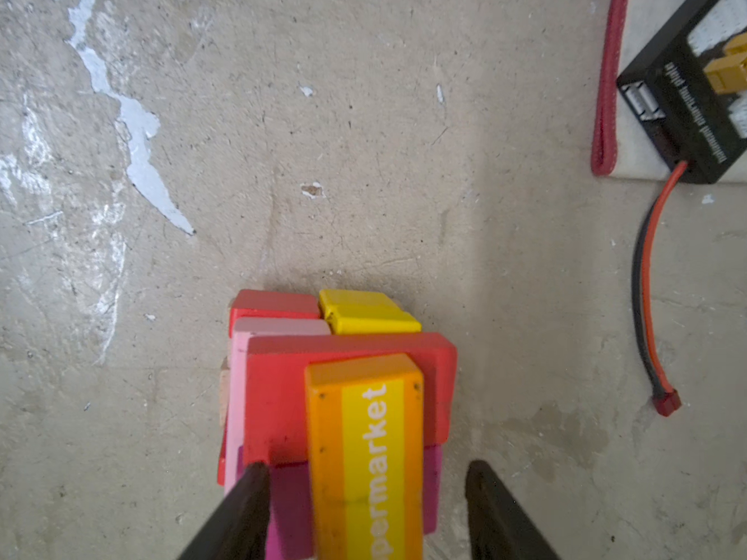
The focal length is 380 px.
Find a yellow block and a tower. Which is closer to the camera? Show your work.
Yellow block: pixel (368, 312), depth ≈ 12.8 cm
Tower: pixel (334, 402), depth ≈ 9.0 cm
Comparison: 9.0 < 12.8
Closer: tower
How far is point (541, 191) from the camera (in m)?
0.19
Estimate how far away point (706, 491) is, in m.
0.26
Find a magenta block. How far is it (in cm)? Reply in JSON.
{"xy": [290, 511], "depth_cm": 10.5}
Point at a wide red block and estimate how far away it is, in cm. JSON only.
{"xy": [284, 396], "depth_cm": 10.1}
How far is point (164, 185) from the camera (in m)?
0.15
